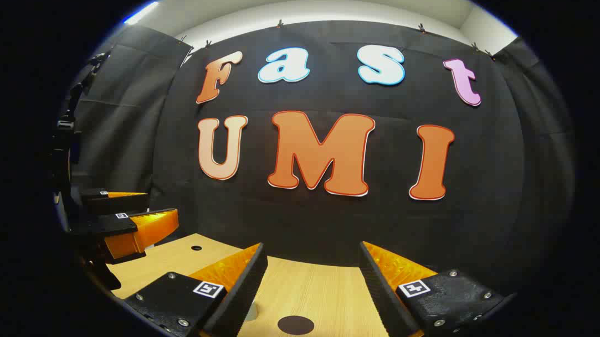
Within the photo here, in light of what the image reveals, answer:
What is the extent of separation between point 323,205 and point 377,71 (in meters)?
0.660

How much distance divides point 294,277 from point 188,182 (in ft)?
2.466

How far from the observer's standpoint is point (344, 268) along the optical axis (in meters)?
0.601

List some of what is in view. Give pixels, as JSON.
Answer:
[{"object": "dark round coaster", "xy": [295, 325]}]

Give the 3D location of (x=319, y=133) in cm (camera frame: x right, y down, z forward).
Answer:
(7.3, -14.6, 64.0)

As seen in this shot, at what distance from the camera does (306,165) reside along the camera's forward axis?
65.7 centimetres

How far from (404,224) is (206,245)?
2.841 ft

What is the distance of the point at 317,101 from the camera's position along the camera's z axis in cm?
64.5

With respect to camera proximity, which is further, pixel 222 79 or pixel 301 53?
pixel 222 79

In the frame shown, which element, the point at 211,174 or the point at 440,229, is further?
the point at 211,174

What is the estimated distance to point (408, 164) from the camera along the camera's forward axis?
0.551 metres

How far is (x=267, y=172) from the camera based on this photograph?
0.707 meters

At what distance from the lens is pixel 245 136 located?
73.1 centimetres

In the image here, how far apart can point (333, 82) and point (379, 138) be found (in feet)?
1.037

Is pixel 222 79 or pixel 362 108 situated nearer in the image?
pixel 362 108

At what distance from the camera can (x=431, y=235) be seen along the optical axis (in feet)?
1.719

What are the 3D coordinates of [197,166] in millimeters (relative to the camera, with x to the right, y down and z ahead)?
(-535, -14, 816)

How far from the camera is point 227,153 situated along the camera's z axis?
29.88 inches
